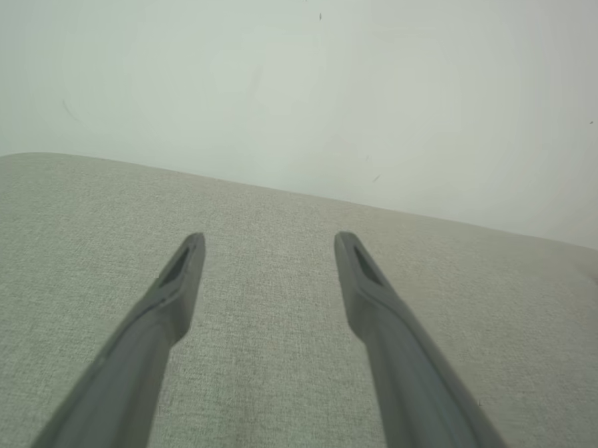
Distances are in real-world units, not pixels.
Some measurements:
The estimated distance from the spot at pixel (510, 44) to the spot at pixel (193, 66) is 54.7 cm.
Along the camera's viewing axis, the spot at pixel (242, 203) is 39.5 cm out.
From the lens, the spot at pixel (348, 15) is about 53.2 cm away.
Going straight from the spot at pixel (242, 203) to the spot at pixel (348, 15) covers 37.3 cm.
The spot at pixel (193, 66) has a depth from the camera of 53.3 cm.
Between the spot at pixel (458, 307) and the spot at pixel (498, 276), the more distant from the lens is the spot at pixel (498, 276).
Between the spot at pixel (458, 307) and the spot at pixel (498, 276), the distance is 11.3 cm.
